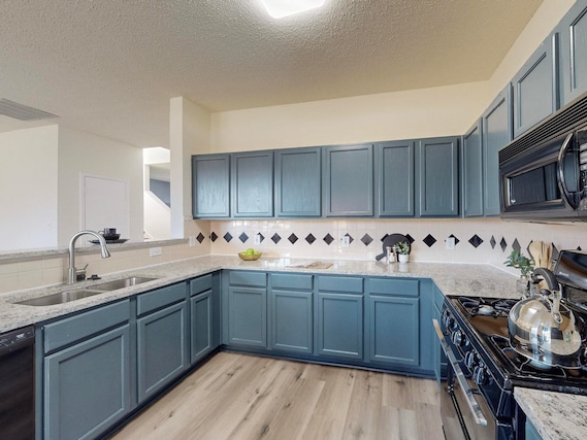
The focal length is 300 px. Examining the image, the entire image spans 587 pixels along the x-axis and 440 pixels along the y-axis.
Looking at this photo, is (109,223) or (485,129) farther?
(109,223)

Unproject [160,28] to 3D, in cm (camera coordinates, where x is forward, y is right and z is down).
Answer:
(212, -93, -135)

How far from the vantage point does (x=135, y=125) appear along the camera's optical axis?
14.3ft

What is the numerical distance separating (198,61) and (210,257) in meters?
2.05

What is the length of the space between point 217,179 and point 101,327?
1.92 meters

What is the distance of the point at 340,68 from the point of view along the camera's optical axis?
2.65 meters

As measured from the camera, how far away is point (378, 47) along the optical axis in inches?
91.6

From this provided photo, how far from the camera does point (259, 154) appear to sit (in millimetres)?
3171

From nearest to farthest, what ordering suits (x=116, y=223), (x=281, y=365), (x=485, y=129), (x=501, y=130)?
(x=501, y=130) → (x=485, y=129) → (x=281, y=365) → (x=116, y=223)

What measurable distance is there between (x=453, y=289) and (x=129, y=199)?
5450mm

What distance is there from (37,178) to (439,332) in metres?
5.54

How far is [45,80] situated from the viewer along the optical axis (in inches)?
117

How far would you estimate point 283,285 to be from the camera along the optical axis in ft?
9.04

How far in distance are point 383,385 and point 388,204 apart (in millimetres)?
1538

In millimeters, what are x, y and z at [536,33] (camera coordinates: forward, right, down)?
(1880, 1567, -1200)

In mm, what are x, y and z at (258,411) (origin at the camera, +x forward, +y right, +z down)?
(2058, -238, 1316)

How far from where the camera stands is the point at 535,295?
3.59ft

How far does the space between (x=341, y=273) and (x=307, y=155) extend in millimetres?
1231

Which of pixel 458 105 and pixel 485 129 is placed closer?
pixel 485 129

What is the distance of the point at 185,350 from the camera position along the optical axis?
2.43 m

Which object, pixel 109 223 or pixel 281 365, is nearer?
pixel 281 365

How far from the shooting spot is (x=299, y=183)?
3.04m

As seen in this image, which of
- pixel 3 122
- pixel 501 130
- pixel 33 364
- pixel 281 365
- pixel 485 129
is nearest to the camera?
pixel 33 364
